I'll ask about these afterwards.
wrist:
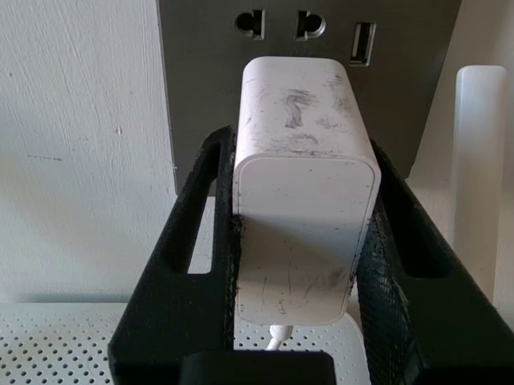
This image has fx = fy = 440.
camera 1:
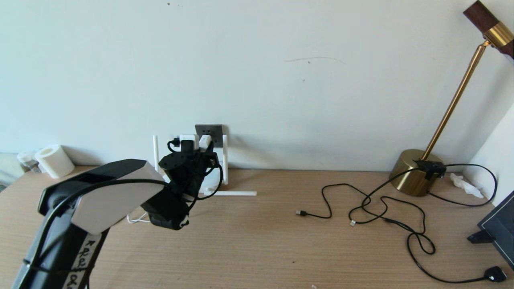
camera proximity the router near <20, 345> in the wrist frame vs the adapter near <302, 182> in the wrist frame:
the adapter
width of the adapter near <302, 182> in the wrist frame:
3.1 cm
